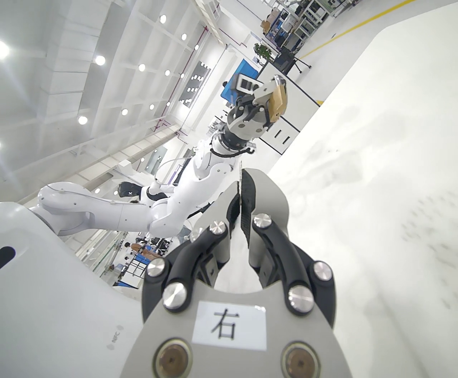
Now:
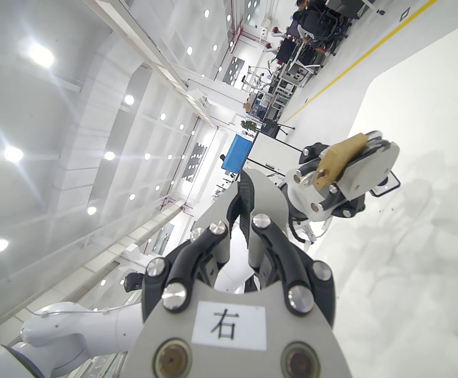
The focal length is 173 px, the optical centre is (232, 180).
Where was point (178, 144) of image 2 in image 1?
[178, 59]
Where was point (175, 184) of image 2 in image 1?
[171, 106]
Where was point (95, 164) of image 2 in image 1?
[84, 68]
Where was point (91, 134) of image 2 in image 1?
[79, 30]
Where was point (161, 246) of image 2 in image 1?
[153, 167]
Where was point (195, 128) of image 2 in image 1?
[200, 41]
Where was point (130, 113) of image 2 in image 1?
[124, 9]
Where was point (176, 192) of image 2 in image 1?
[172, 115]
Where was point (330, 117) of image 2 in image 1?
[350, 63]
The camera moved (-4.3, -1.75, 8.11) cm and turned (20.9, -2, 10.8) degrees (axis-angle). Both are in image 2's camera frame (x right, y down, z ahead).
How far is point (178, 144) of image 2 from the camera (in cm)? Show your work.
Same point in image 1: (178, 59)
Lens distortion: small
With the camera's turn undone = (178, 59) rotated by (-20.9, 2, -10.8) degrees = (179, 146)
Parallax in y = 146 - 144 = 2 px, too small to triangulate
Estimated depth ≈ 577.6 cm
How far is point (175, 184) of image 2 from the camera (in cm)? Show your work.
Same point in image 1: (171, 106)
Lens distortion: small
With the camera's turn undone = (171, 106) rotated by (-20.9, 2, -10.8) degrees = (176, 184)
Parallax in x = 176 - 175 = 1 px, too small to triangulate
Estimated depth ≈ 628.1 cm
